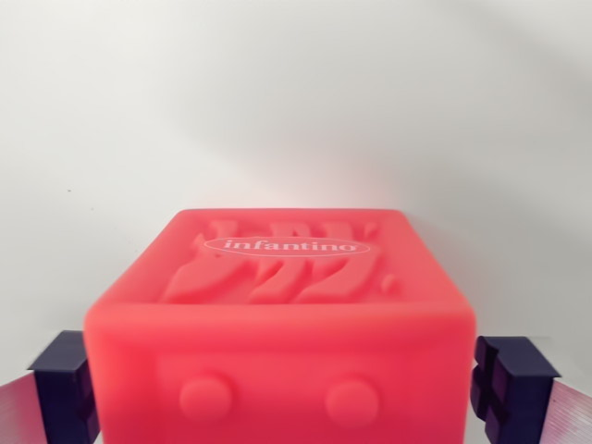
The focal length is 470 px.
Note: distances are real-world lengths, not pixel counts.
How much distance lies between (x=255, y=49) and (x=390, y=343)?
6.5 centimetres

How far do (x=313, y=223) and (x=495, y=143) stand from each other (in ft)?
0.143

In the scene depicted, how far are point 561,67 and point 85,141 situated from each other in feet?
0.336

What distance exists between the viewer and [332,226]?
100 millimetres

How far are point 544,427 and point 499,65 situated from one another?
0.072m

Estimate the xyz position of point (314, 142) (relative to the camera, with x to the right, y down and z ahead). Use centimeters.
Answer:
(0.3, -1.8, 10.3)

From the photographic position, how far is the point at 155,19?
9.6 centimetres

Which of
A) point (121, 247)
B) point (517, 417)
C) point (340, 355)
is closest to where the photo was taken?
point (340, 355)

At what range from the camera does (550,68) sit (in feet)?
0.324

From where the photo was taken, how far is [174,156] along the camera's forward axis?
0.341ft

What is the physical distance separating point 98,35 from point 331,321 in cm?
7.6

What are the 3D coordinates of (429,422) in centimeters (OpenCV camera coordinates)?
(2.0, 3.1, 7.3)

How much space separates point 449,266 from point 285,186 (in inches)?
1.70

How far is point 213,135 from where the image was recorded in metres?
0.103

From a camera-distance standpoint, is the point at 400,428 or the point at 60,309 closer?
the point at 400,428

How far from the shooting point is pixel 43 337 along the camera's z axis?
0.380ft

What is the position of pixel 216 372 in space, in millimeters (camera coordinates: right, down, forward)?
(-12, 21, 68)

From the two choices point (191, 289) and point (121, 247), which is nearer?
point (191, 289)

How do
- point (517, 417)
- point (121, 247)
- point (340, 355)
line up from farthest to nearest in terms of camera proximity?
1. point (121, 247)
2. point (517, 417)
3. point (340, 355)

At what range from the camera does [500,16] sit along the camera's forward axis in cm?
9.6

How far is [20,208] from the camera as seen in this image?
0.107m

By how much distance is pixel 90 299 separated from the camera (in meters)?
0.113

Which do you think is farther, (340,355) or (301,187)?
(301,187)
